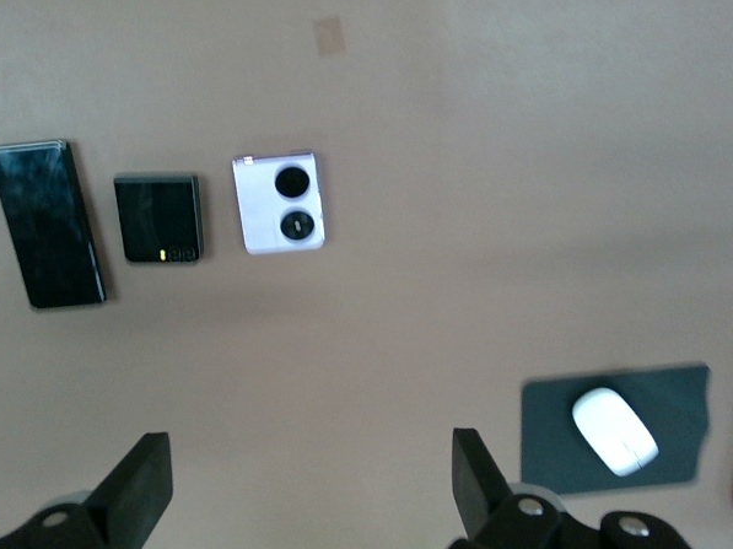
Measure how far the black slab phone at (36, 177) sits above or below the gripper's centerline in the wrist view.
[1] 11.3 cm up
[2] 11.3 cm down
Answer:
1
How far to the left or right of where the gripper is pointing is the black slab phone at (36, 177)?
[1] 26.8 cm right
[2] 26.8 cm left
Answer:
2
Estimate the distance between the camera and the black slab phone at (36, 177).
[1] 42.7 cm
[2] 30.2 cm
Answer:
1
